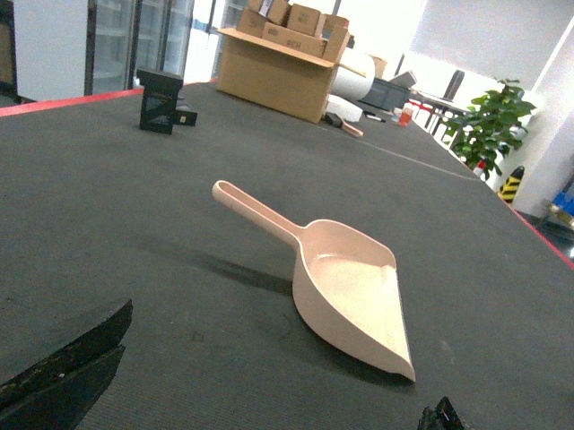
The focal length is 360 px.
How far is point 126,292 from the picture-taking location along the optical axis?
1.232 ft

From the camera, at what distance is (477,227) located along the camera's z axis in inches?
37.86

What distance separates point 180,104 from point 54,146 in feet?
1.324

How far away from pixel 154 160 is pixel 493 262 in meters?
0.743

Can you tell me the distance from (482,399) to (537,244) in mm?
793

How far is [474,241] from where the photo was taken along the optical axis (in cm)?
86.7

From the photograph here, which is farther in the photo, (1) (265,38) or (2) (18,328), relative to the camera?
(1) (265,38)

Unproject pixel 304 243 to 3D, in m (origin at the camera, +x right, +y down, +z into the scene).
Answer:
(0.011, 0.028, 0.484)

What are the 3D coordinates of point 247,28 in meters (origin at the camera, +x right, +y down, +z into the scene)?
(-0.197, -0.785, 1.466)

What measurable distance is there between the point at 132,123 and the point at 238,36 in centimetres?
73.7

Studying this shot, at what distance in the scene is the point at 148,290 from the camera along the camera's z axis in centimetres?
39.0

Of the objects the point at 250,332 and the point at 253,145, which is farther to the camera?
the point at 253,145

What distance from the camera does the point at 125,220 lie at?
49.6cm

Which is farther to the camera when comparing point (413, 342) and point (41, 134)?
point (41, 134)

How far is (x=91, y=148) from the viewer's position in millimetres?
671

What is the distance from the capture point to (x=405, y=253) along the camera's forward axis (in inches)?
27.10

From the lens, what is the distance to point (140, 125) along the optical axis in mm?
843

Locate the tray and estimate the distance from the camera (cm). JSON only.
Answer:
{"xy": [349, 291], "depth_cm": 49.4}
